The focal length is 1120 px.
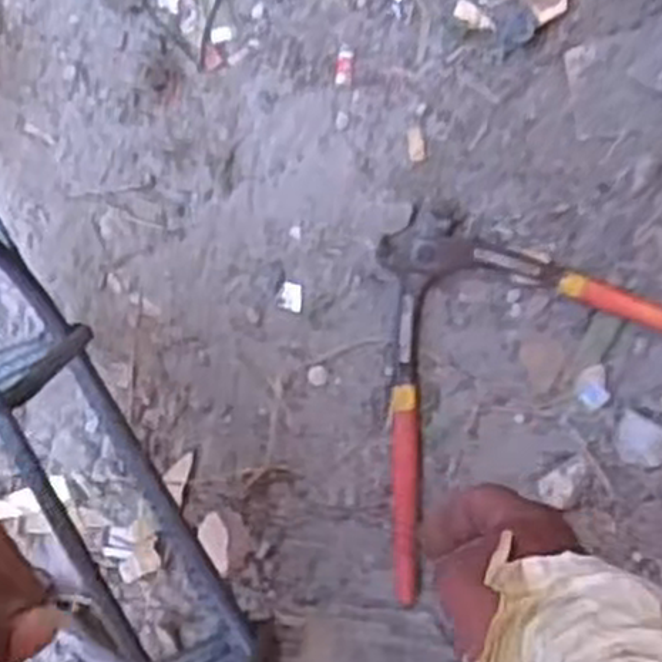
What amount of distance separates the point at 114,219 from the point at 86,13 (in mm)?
115

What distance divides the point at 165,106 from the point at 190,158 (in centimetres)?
3.2

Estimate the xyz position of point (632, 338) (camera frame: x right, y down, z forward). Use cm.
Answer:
(16.7, 0.4, 61.4)

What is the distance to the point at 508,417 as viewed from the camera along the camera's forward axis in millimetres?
622

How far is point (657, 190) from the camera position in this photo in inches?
23.48

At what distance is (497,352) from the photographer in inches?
24.44

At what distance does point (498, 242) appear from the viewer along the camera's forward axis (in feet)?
1.982

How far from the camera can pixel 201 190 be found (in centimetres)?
62.3

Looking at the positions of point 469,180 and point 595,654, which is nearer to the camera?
point 595,654

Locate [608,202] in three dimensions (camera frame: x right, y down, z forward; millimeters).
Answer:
(152, -70, 602)

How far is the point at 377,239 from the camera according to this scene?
0.608 metres

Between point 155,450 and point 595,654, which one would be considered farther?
point 155,450

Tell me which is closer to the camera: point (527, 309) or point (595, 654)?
point (595, 654)

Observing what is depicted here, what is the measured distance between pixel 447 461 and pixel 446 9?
0.249 meters

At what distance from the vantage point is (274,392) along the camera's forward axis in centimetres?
62.6

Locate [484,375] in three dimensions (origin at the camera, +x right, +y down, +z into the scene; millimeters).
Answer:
(86, 24, 623)

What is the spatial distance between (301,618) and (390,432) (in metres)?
0.114

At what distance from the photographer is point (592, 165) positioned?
600 mm

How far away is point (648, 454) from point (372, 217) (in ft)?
0.650

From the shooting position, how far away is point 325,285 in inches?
24.49

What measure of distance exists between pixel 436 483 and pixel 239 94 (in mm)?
242
